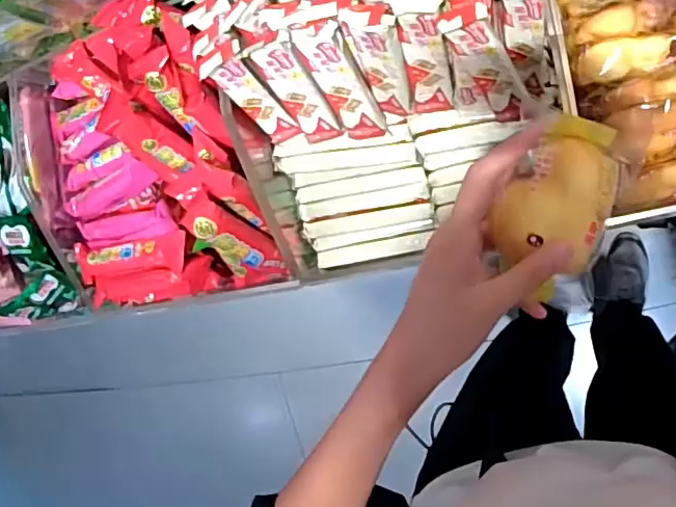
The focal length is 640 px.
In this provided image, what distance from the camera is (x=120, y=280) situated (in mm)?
573

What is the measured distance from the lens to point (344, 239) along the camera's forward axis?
52.6 centimetres

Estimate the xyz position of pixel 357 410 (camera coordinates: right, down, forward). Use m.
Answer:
(0.008, 0.085, 0.345)

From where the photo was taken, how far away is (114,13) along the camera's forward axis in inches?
17.09

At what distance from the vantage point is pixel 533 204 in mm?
335

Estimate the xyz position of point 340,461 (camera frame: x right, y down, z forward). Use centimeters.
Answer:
(-0.4, 11.4, 34.5)

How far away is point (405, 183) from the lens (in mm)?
494

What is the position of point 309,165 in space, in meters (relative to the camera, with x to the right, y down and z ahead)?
(-0.023, -0.067, 0.500)

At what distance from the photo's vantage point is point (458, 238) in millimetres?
327

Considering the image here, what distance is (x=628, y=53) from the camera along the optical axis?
1.335 ft

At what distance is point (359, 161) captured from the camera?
484 millimetres

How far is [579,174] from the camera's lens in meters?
0.325
